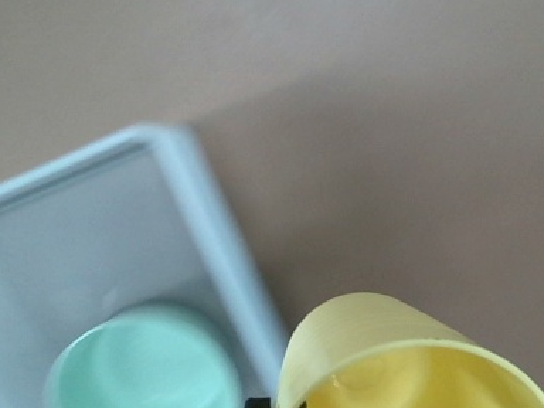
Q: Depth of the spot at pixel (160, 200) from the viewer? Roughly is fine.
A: It's about 15in away.
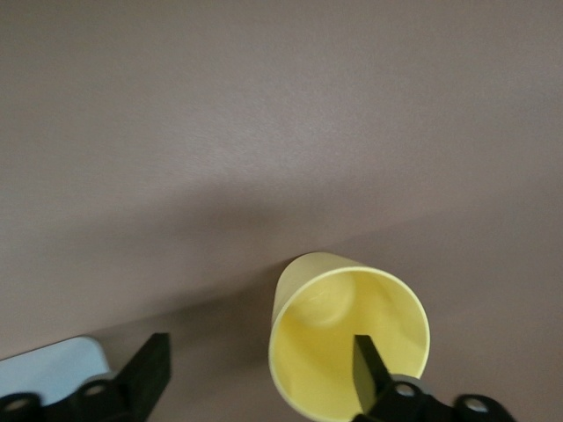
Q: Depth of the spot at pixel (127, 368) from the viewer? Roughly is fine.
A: It's about 5in away.
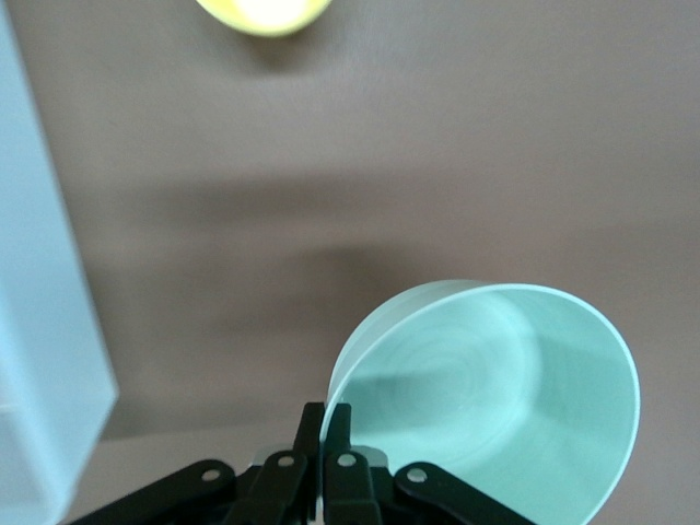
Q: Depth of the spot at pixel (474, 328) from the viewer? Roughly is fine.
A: It's about 8in away.
